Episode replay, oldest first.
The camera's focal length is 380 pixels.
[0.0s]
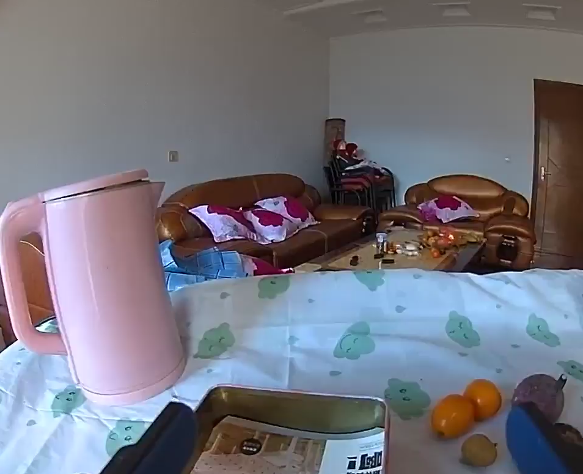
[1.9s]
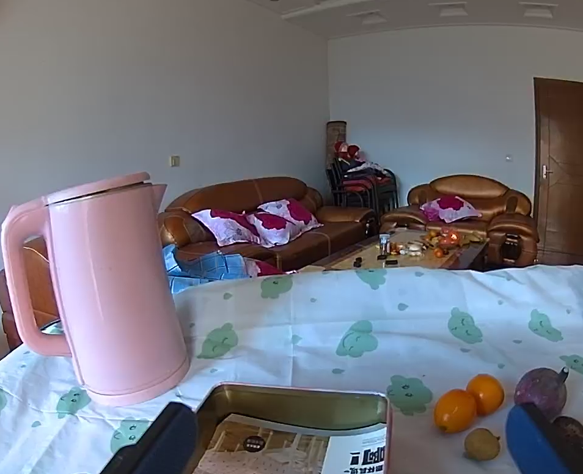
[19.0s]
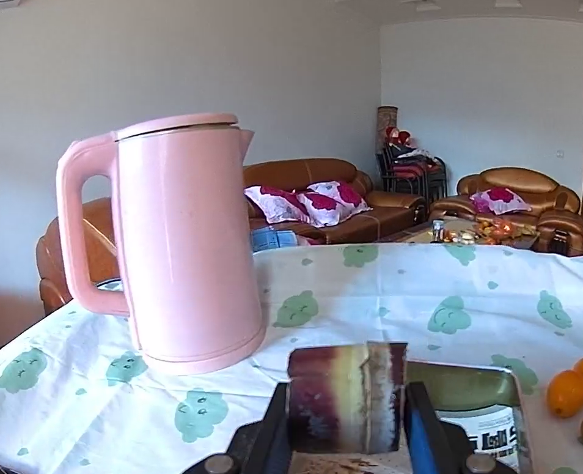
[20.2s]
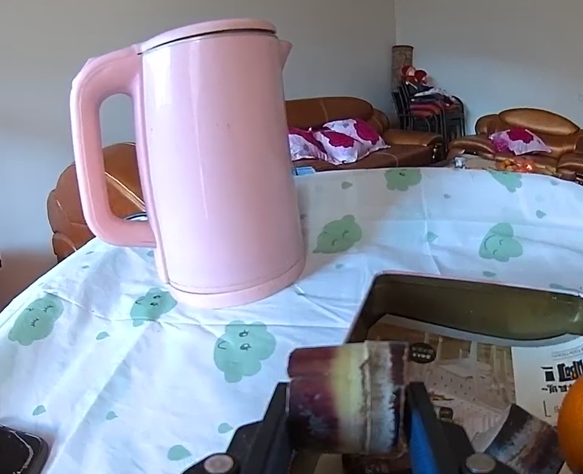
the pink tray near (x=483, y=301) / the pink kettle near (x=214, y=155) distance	0.2 meters
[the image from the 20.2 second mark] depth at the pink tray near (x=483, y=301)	0.2 meters
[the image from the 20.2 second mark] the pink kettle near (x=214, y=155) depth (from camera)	0.3 meters
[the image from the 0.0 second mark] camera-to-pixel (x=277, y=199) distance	3.3 meters
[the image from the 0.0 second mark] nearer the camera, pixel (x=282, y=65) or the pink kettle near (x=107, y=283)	The pink kettle near (x=107, y=283)
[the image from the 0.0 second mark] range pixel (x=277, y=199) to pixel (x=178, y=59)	1.5 meters
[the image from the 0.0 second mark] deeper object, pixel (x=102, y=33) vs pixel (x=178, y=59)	Pixel (x=178, y=59)
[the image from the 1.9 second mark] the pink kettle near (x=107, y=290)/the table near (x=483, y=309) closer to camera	The pink kettle
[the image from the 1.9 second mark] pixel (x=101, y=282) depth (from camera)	0.3 meters
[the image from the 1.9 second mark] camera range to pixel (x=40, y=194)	2.0 meters
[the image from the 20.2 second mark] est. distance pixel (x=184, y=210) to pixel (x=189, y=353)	0.1 meters
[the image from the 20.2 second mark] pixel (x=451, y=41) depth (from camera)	3.8 meters
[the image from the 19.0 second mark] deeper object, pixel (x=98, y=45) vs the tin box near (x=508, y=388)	Pixel (x=98, y=45)
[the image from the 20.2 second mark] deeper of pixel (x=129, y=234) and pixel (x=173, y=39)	Pixel (x=129, y=234)
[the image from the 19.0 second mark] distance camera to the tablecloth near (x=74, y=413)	0.3 meters
